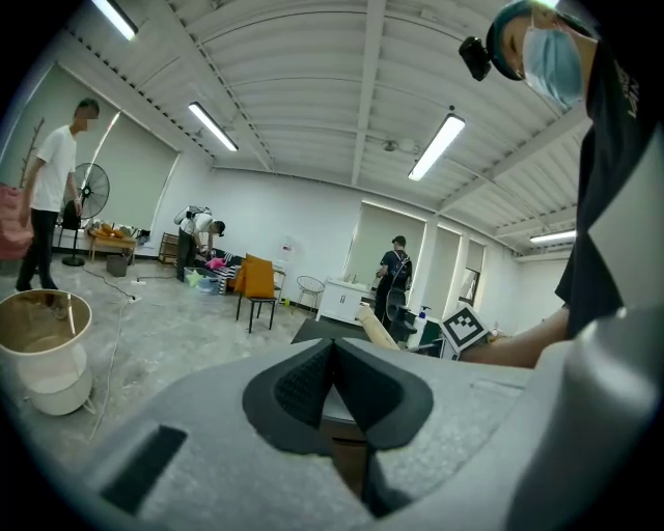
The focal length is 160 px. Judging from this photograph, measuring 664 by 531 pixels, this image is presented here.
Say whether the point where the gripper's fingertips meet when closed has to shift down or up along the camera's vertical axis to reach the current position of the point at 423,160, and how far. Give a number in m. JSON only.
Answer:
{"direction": "up", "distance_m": 1.369}

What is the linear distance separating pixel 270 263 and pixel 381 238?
7.650 feet

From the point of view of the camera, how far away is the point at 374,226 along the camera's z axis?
129.85 inches

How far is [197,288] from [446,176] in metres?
4.697

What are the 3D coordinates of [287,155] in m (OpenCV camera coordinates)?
(-0.926, -2.258, 2.830)

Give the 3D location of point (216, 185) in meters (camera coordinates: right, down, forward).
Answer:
(-3.126, -2.105, 3.403)

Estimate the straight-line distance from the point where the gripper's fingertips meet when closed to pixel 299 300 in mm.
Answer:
3155

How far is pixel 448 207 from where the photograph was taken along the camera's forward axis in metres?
2.680

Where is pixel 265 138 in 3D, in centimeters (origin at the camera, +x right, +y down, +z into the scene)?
(-127.2, -236.4, 237.1)

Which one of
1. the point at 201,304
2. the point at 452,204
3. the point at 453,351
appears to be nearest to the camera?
the point at 453,351

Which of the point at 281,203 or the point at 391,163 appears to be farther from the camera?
the point at 281,203

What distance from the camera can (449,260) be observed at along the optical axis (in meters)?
3.276

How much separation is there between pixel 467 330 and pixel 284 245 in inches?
121.54

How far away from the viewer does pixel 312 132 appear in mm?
2057

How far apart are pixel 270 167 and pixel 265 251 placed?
6.396 ft

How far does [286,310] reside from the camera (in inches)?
110.37

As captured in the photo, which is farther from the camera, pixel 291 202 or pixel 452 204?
pixel 291 202

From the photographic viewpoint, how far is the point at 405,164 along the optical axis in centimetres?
224.1

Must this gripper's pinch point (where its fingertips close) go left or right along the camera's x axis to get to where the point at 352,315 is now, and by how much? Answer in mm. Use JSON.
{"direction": "right", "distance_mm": 338}

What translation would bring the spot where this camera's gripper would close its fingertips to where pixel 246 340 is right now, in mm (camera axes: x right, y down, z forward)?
(-962, 814, 1401)

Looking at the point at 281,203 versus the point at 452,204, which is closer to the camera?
the point at 452,204

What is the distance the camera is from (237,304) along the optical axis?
7.638 ft

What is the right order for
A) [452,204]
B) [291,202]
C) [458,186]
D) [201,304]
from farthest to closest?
1. [291,202]
2. [452,204]
3. [458,186]
4. [201,304]

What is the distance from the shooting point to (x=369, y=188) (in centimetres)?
306.0

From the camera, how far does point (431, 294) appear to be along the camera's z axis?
3247 mm

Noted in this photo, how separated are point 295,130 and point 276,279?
2.647m

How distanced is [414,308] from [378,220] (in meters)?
2.127
